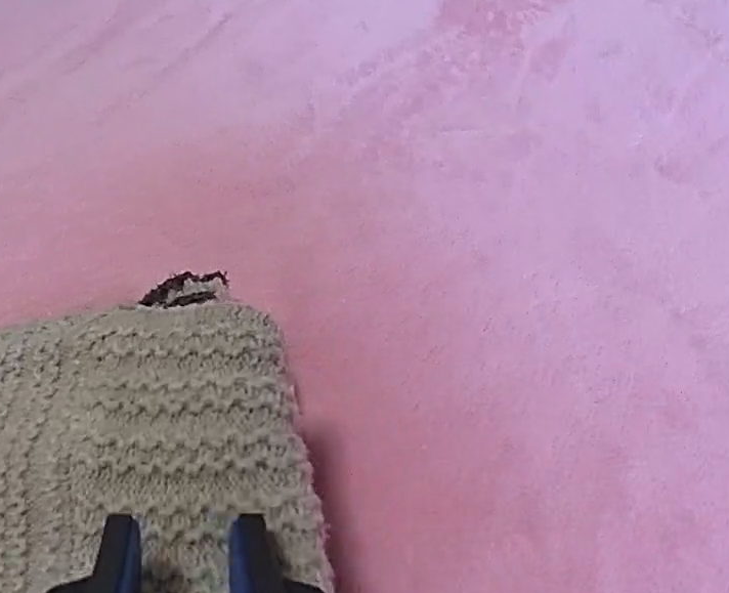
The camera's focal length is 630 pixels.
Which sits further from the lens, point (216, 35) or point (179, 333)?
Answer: point (216, 35)
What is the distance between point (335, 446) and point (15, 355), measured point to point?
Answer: 9.5 centimetres
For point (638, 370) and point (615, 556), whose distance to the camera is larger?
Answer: point (638, 370)
